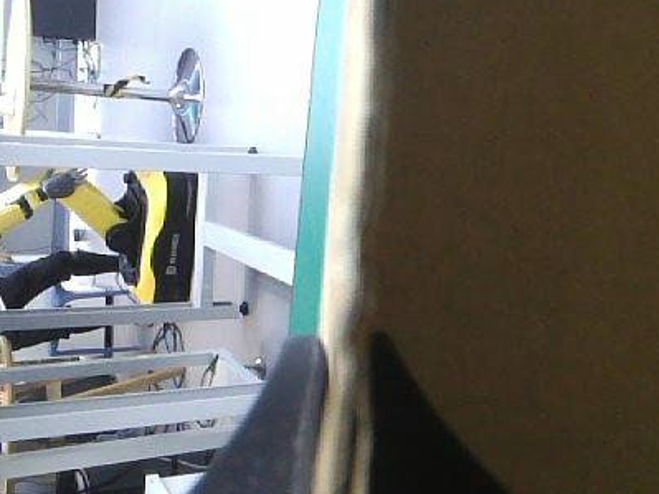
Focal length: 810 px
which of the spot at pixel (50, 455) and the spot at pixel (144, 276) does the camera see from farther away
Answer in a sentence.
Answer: Looking at the spot at pixel (50, 455) and the spot at pixel (144, 276), the one further back is the spot at pixel (144, 276).
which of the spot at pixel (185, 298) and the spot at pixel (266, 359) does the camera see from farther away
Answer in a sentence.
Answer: Looking at the spot at pixel (185, 298) and the spot at pixel (266, 359), the one further back is the spot at pixel (185, 298).
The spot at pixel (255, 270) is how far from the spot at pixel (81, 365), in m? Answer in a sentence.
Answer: In the real scene, the spot at pixel (81, 365) and the spot at pixel (255, 270) are separated by 0.80 m, point to point.
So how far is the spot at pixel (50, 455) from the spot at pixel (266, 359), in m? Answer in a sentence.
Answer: A straight line from the spot at pixel (50, 455) to the spot at pixel (266, 359) would be 1.13 m long.
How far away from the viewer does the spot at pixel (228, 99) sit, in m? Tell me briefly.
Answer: The spot at pixel (228, 99) sits 3.47 m from the camera.
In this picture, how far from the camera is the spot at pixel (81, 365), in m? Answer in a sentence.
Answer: The scene depth at the spot at pixel (81, 365) is 3.36 m.
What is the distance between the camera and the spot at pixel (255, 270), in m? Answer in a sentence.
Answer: In camera coordinates, the spot at pixel (255, 270) has a depth of 3.30 m.
